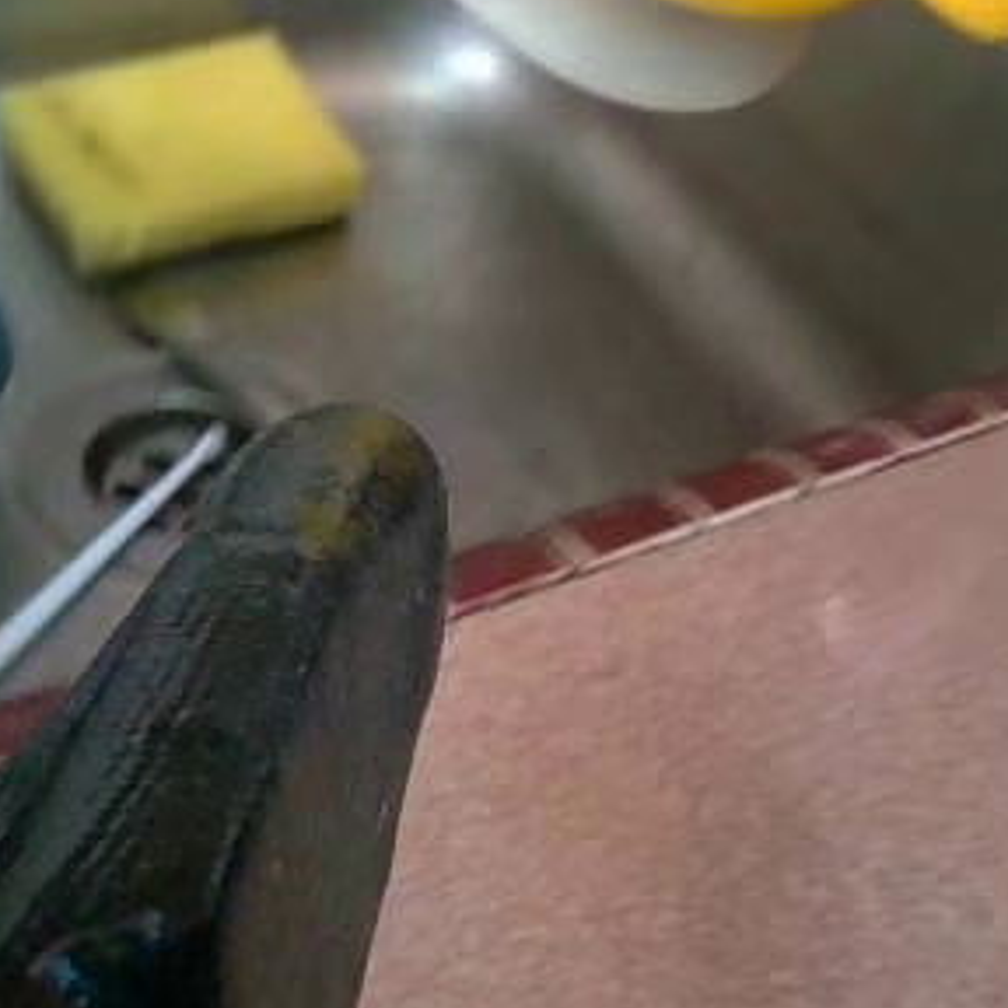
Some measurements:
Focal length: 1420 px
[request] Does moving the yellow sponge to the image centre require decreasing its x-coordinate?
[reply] no
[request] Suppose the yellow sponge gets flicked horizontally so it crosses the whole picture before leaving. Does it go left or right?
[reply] right
